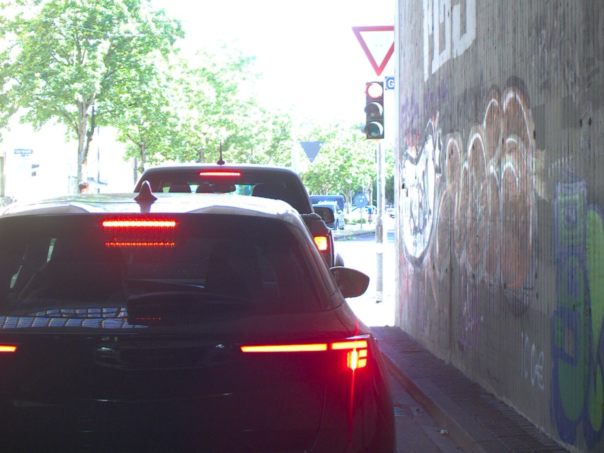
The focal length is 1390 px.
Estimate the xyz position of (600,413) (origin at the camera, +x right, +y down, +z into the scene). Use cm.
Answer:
(158, 98, 742)

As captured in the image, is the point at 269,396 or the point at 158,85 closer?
the point at 269,396

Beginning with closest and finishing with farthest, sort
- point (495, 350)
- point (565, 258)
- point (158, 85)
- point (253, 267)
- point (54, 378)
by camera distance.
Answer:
1. point (54, 378)
2. point (253, 267)
3. point (565, 258)
4. point (495, 350)
5. point (158, 85)

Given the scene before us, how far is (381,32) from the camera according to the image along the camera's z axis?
19632 mm

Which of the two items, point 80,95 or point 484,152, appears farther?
point 80,95

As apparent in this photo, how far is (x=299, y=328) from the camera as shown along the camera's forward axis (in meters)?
4.44

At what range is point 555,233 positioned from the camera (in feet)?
27.5

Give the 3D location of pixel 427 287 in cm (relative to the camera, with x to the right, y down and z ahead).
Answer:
(128, 62, 1431)

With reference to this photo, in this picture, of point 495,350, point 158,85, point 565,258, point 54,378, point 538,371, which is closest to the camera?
point 54,378

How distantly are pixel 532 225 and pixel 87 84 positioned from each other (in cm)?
4530

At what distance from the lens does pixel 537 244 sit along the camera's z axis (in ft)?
29.2

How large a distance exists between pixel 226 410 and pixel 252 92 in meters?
74.4

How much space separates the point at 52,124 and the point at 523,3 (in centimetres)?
5371

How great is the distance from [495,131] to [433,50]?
3658 mm

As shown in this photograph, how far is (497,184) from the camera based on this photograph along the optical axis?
1029cm

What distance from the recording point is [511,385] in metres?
9.78

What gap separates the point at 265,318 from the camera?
176 inches

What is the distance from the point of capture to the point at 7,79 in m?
54.8

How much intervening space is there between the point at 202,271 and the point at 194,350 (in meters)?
0.34

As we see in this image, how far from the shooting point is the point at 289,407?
14.3 feet

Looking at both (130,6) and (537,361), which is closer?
(537,361)

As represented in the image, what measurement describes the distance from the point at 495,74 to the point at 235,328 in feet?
20.6

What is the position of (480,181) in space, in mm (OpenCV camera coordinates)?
(1422, -356, 11106)
